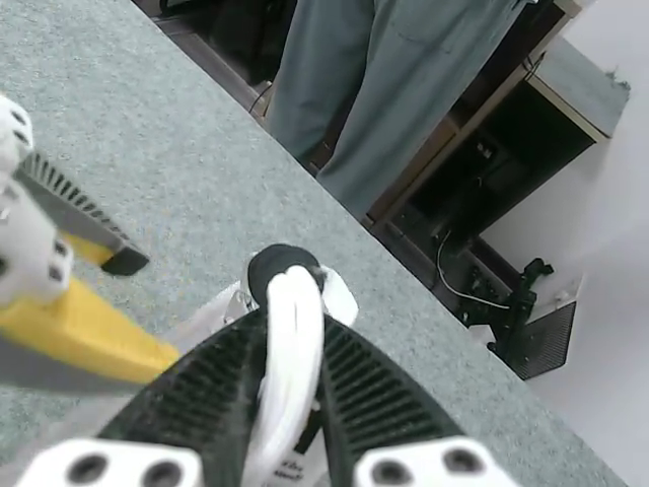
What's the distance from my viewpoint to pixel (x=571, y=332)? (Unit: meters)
1.253 m.
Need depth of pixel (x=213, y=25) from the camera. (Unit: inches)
71.6 in.
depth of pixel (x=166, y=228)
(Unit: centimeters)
42.9 cm.
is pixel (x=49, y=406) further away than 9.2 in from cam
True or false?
True.
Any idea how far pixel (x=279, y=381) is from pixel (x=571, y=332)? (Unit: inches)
52.8 in.
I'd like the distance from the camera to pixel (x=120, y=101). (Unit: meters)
0.493 m.
